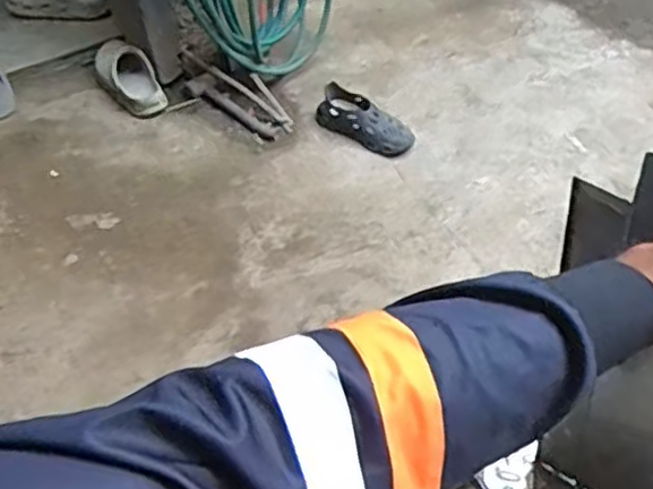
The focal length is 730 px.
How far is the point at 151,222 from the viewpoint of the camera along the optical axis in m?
1.66

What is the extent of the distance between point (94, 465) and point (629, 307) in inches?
10.35

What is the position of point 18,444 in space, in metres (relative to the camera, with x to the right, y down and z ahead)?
(-0.109, 0.071, 0.283)

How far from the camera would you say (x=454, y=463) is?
1.142 feet

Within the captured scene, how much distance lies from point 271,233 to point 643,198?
1.16m

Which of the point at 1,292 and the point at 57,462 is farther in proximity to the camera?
the point at 1,292

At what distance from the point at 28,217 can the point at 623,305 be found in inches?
60.30

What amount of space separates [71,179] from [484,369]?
5.098ft

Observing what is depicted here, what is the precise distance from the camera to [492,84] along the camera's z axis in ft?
6.57

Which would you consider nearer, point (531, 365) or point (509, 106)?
point (531, 365)

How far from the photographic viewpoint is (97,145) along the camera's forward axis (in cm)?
183.5

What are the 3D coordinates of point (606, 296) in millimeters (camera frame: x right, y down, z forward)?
(148, 27, 376)

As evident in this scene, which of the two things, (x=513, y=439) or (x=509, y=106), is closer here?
(x=513, y=439)

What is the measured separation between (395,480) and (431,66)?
1915 millimetres

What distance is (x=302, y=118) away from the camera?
1922 mm

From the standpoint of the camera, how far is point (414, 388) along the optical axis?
0.33m

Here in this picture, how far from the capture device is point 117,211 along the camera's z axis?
167.9 centimetres

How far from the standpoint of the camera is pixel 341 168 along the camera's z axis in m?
1.75

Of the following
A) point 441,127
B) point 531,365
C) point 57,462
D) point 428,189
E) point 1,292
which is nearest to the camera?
point 57,462

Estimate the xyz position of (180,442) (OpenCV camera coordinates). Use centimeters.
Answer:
(-5.4, 7.4, 29.2)

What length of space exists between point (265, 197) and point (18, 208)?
20.82 inches

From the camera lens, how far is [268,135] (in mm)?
1864

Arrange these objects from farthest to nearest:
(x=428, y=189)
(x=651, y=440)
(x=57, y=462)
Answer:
(x=428, y=189), (x=651, y=440), (x=57, y=462)
